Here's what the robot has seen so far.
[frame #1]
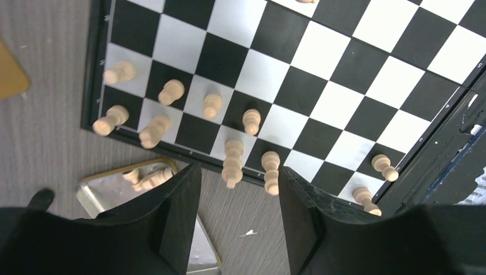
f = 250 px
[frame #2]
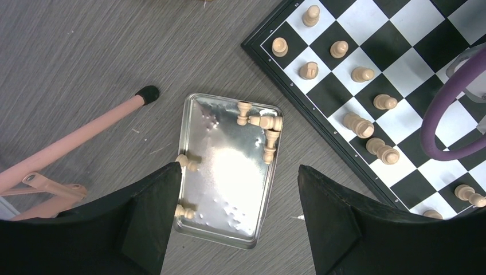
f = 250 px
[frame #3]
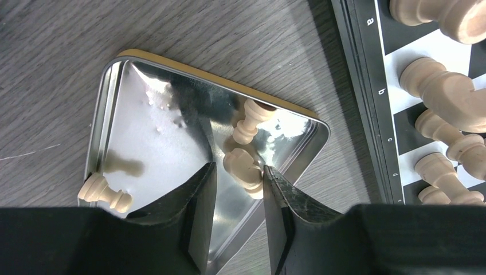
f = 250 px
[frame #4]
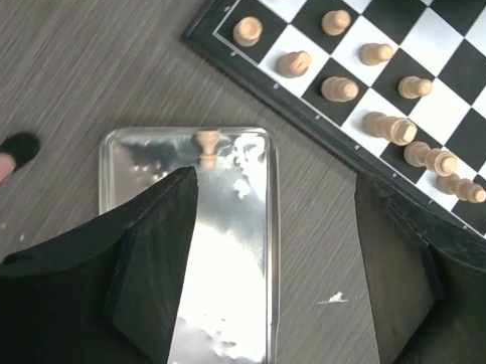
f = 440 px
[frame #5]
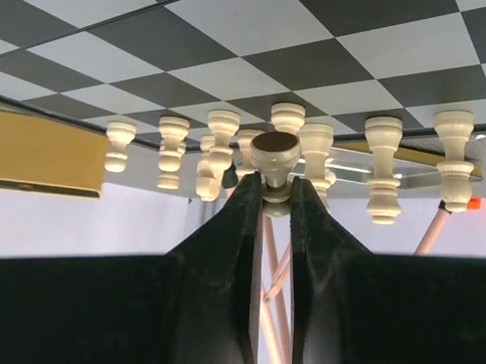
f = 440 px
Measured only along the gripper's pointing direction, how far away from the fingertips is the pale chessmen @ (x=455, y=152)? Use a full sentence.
Ignoring sideways offset, the pale chessmen @ (x=455, y=152) is ahead of the fingertips along the gripper's axis by 28 millimetres.
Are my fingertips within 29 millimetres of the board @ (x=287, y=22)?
No
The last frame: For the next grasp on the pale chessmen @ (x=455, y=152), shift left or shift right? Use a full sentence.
The side of the gripper that the pale chessmen @ (x=455, y=152) is on is the right.
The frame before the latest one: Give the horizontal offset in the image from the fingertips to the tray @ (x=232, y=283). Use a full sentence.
The lateral shift required before the jaws line up with the tray @ (x=232, y=283) is 33 millimetres left.
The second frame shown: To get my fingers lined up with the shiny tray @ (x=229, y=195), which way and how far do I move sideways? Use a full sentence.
Relative to the jaws, the side-to-side position of the shiny tray @ (x=229, y=195) is 14 millimetres left.
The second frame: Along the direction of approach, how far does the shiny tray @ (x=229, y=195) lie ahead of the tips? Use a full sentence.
The approach depth from the fingertips to the shiny tray @ (x=229, y=195) is about 71 millimetres.
